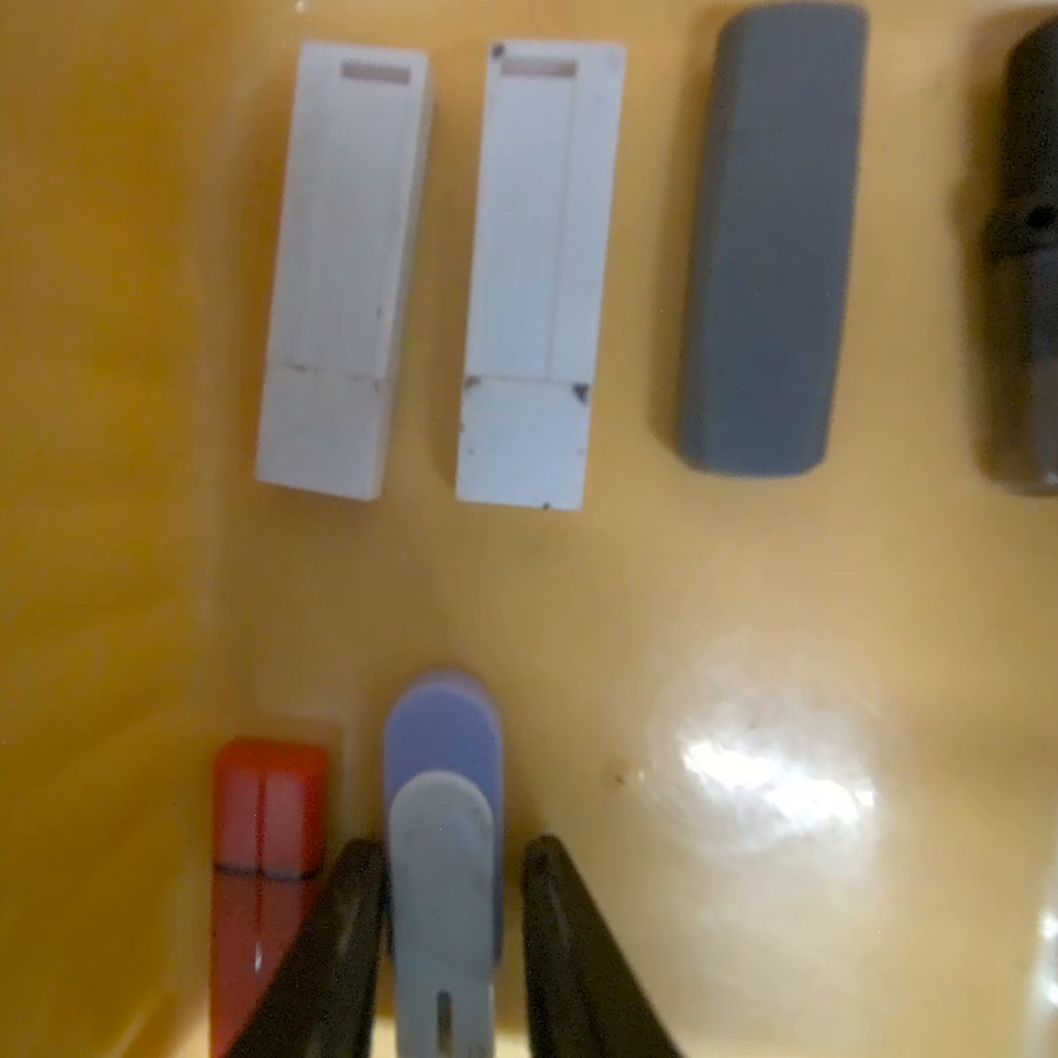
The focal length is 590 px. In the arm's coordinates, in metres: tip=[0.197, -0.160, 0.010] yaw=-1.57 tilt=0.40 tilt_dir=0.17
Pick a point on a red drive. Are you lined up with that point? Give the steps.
Red drive: pixel (270, 806)
Spot straight below the gripper: (465, 865)
Error right in the image: about -0.030 m
Error up in the image: about 0.011 m
Image right, in the arm's axes = (cos(yaw), sin(yaw)) = (cos(-1.57), sin(-1.57)) = (0.001, -1.000)
Image up, in the arm's axes = (-sin(yaw), cos(yaw)) = (1.000, 0.001)
Move = error right * image right + error up * image up = -0.030 * (0.001, -1.000) + 0.011 * (1.000, 0.001) = (0.011, 0.030) m
Target = tip + move = (0.197, -0.160) + (0.011, 0.030) = (0.208, -0.130) m
Length of the move = sqrt(0.011^2 + 0.030^2) = 0.032 m
Lined up (within 0.02 m)? 0.032 >= 0.02, so no
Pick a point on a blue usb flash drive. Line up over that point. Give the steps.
Blue usb flash drive: pixel (443, 733)
Spot straight below the gripper: (465, 865)
Error right in the image: about -0.002 m
Error up in the image: about 0.025 m
Image right, in the arm's axes = (cos(yaw), sin(yaw)) = (cos(-1.57), sin(-1.57)) = (0.001, -1.000)
Image up, in the arm's axes = (-sin(yaw), cos(yaw)) = (1.000, 0.001)
Move = error right * image right + error up * image up = -0.002 * (0.001, -1.000) + 0.025 * (1.000, 0.001) = (0.025, 0.002) m
Target = tip + move = (0.197, -0.160) + (0.025, 0.002) = (0.222, -0.158) m
Length of the move = sqrt(0.025^2 + 0.002^2) = 0.025 m
Lined up already (within 0.02 m)? 0.025 >= 0.02, so no
